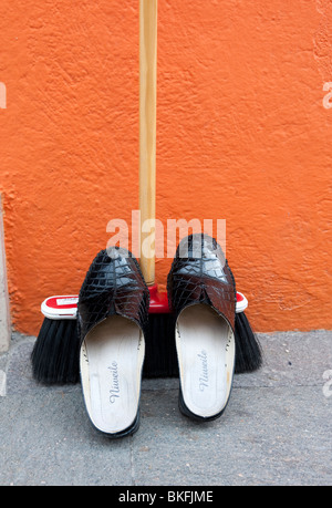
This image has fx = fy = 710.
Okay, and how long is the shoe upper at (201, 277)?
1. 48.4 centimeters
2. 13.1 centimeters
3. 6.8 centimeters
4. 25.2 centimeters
2.

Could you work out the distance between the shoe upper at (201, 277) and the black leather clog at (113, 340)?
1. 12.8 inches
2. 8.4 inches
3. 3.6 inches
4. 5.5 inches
4.

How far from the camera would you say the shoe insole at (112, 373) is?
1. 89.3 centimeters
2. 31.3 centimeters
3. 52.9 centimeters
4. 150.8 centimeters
1.

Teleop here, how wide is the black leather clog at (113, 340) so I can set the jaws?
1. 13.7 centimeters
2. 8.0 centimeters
2.

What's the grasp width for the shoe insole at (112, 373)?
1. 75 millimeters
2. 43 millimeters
1.

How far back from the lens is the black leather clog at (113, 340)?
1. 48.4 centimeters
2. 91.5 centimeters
2.

